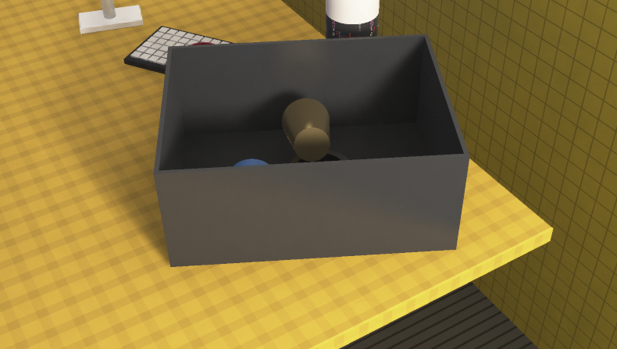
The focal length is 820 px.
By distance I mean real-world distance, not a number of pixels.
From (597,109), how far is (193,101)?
72.5 cm

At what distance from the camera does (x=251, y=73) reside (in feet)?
4.200

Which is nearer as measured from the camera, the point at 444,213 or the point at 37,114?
the point at 444,213

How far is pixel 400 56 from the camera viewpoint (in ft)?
4.196

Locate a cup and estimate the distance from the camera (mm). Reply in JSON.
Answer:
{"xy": [308, 128], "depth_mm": 1158}

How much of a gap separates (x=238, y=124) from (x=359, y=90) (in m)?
0.207

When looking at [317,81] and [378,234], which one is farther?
[317,81]

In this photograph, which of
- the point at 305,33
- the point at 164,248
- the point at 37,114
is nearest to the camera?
the point at 164,248

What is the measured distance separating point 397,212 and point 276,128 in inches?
13.36

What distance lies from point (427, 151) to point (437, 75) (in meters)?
0.152

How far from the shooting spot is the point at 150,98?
143.6cm

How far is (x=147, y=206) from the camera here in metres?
1.225

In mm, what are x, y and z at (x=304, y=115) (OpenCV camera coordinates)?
(-5, -86, 1195)

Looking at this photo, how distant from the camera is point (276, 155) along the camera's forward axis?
1306mm

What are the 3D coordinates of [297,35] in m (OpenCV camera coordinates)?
(-0.021, -0.271, 1.590)

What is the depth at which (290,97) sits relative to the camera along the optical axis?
4.319ft

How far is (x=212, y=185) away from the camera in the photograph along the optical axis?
103.8 centimetres

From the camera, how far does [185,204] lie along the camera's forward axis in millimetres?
1057
